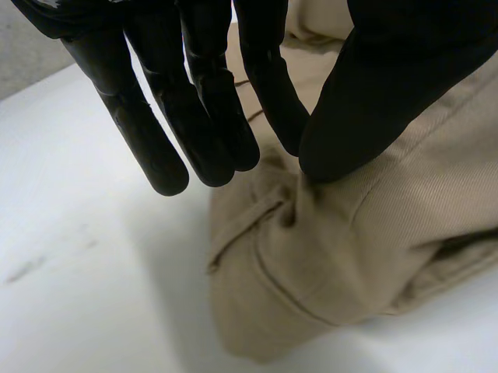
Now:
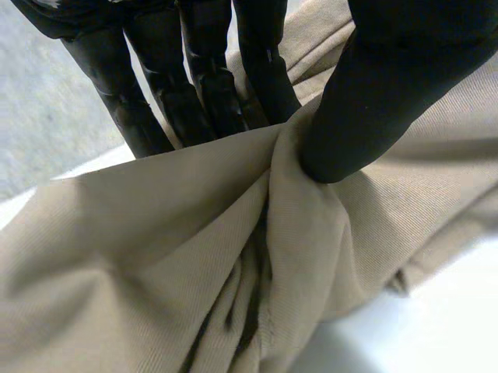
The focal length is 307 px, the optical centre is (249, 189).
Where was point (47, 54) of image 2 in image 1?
out of view
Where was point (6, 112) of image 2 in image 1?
out of view
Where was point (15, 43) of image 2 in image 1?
out of view
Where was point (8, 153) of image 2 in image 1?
out of view
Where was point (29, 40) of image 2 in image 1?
out of view
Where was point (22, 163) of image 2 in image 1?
out of view
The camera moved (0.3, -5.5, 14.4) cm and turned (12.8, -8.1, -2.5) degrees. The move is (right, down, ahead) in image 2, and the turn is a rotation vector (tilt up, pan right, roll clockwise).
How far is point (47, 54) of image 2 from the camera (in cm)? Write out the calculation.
Match in image 1: out of view, so can't triangulate
Depth ≈ 51.1 cm
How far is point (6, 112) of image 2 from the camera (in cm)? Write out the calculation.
Match in image 1: out of view, so can't triangulate
Depth ≈ 50.9 cm
